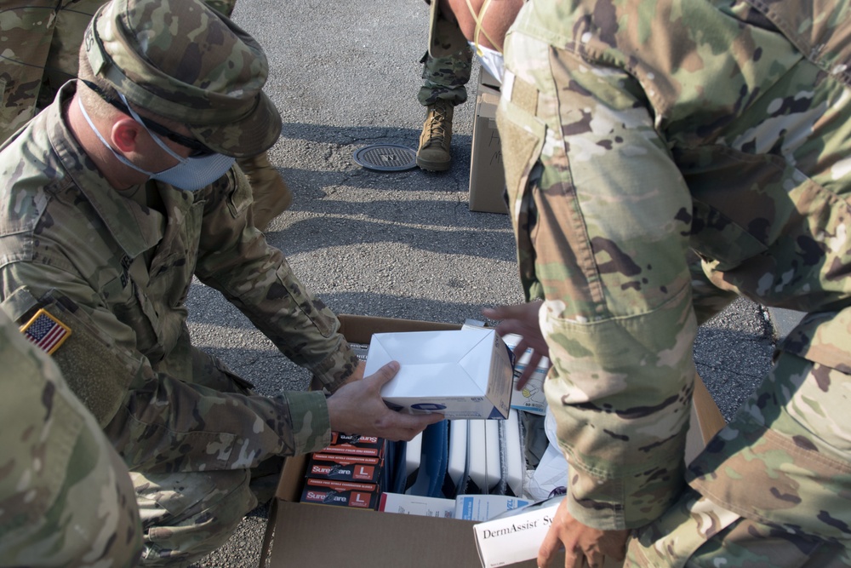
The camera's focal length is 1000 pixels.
depth at the white box @ (446,373):
1.5 m
depth gap the tan boot @ (265,189) vs the white face mask @ (184,168):
0.7 m
the spot at (669,122) depth (from camera):
1.2 m
measured distance the white box @ (446,373) to the white face mask @ (184,168):
0.5 m
more distant: the spot at (556,143) or the spot at (94,376):
the spot at (94,376)
